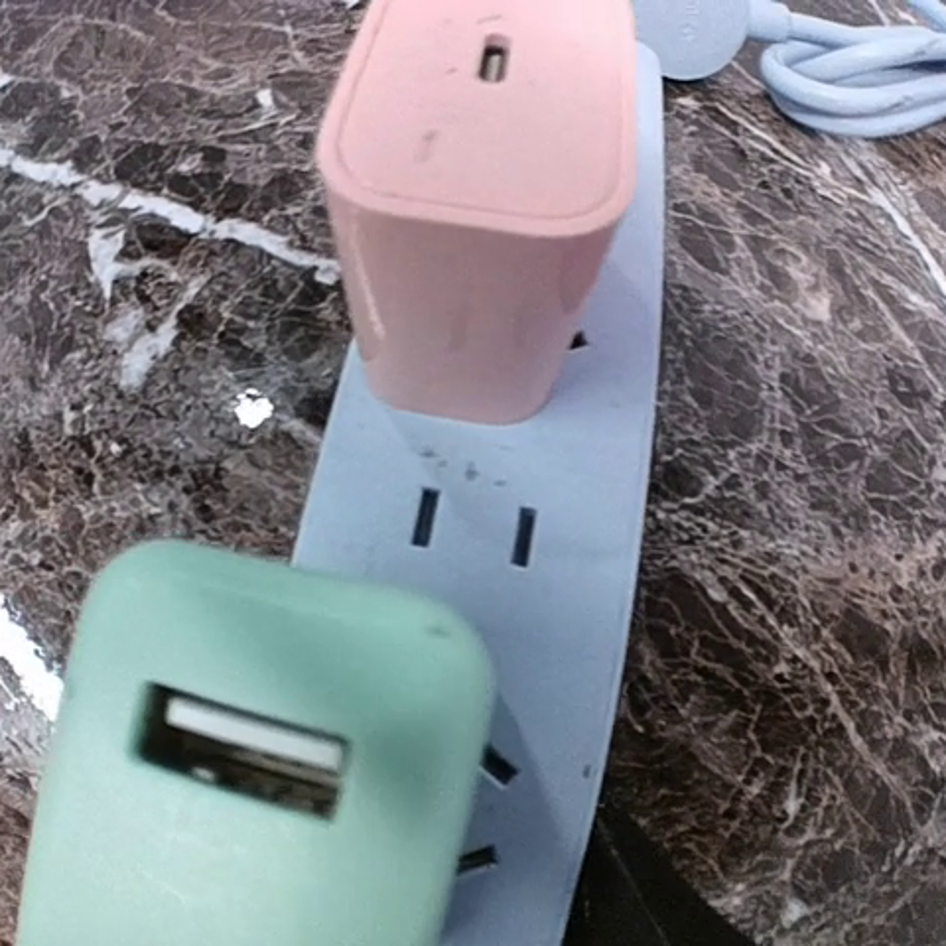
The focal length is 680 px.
**Judging by the picture, is the green USB charger right of the gripper or left of it?**
left

**Direction check: does moving the pink charger plug to the green USB charger mean going left or right in the image?**
left

**To head to the pink charger plug, should the green USB charger move down or up in the image?**
up

